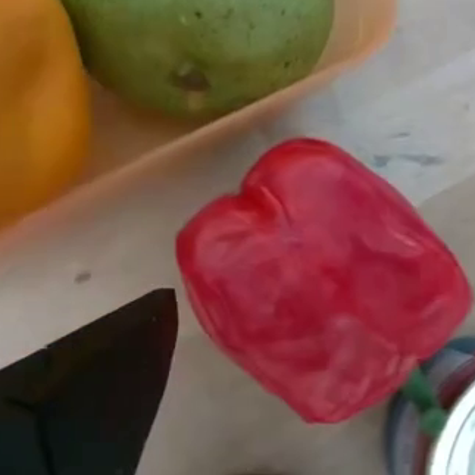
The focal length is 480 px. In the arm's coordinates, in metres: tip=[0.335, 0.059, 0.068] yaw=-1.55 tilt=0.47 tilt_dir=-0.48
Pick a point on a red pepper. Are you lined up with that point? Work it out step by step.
Red pepper: pixel (318, 275)
Going straight down, the gripper lands at: (320, 297)
Gap right in the picture ≈ -0.001 m
Gap up in the picture ≈ 0.005 m
Picture right, in the arm's axes = (cos(yaw), sin(yaw)) = (cos(-1.55), sin(-1.55)) = (0.021, -1.000)
Picture up, in the arm's axes = (-sin(yaw), cos(yaw)) = (1.000, 0.021)
Move = gap right × picture right + gap up × picture up = -0.001 × (0.021, -1.000) + 0.005 × (1.000, 0.021) = (0.005, 0.001) m
Goal = tip + move = (0.335, 0.059) + (0.005, 0.001) = (0.340, 0.060) m
Distance to move = √(0.005² + 0.001²) = 0.005 m
Lined up (within 0.02 m)? 0.005 < 0.02, so yes
